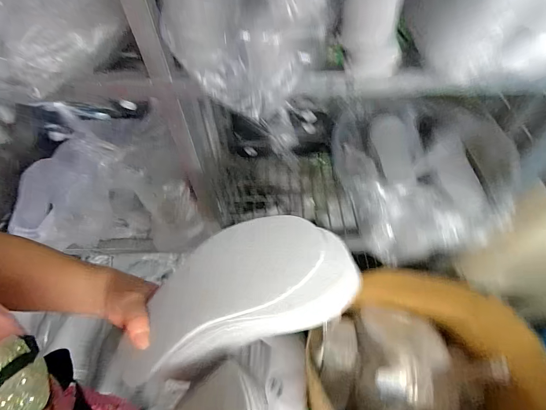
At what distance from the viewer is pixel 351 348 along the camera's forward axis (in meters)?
0.82

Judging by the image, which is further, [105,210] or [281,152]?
[281,152]

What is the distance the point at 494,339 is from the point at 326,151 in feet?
2.08

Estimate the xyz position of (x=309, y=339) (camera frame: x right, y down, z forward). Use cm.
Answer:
(10.0, 36.5, 85.2)

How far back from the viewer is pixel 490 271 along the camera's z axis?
0.78m

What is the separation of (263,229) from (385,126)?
0.53m

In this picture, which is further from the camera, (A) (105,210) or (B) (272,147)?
(B) (272,147)

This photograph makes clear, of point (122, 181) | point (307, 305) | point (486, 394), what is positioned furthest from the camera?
point (486, 394)

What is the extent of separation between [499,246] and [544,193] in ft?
0.51

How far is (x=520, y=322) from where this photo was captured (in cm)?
75.4

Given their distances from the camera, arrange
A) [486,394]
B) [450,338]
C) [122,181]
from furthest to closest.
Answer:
1. [450,338]
2. [486,394]
3. [122,181]

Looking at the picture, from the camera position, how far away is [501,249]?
28.82 inches

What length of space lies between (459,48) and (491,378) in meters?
0.82

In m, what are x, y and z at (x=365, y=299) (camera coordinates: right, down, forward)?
(0.275, 0.281, 0.932)

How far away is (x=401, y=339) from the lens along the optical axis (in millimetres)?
862

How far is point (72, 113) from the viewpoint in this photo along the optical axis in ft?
2.47

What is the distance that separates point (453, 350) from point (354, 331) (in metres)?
0.28

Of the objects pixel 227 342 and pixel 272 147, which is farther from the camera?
pixel 272 147

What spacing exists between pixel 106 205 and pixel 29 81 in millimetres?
363

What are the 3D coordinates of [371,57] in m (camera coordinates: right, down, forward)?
(0.102, -0.153, 0.326)

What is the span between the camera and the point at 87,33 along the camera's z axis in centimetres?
34.7

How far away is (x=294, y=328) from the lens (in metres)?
0.31

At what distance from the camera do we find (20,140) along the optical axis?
2.542ft
